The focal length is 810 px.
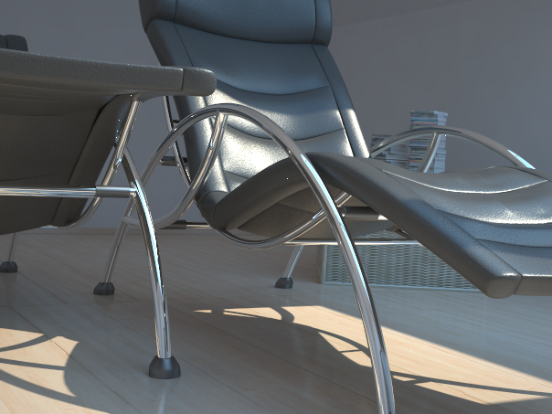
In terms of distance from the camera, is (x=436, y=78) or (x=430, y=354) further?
(x=436, y=78)

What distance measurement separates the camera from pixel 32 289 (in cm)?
305

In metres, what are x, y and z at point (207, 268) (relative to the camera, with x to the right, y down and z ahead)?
(-0.32, 0.29, 3.88)

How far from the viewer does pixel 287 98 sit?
2.84 meters

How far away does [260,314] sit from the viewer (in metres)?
2.77

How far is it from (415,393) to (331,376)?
8.9 inches

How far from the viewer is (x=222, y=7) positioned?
113 inches

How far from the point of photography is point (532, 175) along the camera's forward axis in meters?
2.05

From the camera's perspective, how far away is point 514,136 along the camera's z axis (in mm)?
4205

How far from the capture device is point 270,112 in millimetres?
2752

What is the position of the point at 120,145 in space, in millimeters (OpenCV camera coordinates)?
(-389, -154, 2062)

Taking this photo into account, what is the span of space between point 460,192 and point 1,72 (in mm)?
1035

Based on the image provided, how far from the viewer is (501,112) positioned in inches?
169

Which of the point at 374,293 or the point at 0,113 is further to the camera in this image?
the point at 374,293

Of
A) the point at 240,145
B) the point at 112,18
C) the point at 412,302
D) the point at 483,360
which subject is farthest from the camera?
the point at 112,18

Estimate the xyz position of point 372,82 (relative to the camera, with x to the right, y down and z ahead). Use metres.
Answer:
(0.64, -0.82, 5.33)

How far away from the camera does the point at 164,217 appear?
8.19ft

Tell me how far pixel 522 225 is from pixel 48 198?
4.35 ft

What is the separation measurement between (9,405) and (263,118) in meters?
0.85

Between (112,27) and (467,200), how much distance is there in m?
3.83

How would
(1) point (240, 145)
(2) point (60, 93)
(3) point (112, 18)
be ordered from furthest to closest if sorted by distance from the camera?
(3) point (112, 18)
(1) point (240, 145)
(2) point (60, 93)

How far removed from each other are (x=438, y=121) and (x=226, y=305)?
1396 mm
